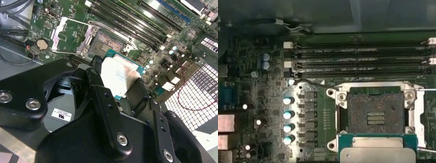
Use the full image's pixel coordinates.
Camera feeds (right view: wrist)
### Is pixel (337,6) more remote from the camera than pixel (228,51)?
Nope

### Could you tell me how far apart pixel (337,6) and pixel (298,61) really are in inches?
3.9

### the depth at pixel (298,61) in inches?
11.3

### Pixel (427,143) — depth in inches?
10.7

### I'm trying to tell which is farther from the camera, pixel (372,94) or pixel (356,143).
pixel (372,94)

### What's the distance from my viewpoint to pixel (233,41) in inches?
12.0

### Now find how far pixel (228,51) is from pixel (356,143). Give it in inches.
8.0

### how far pixel (233,41) from pixel (427,143)
Give it in inches.
9.2

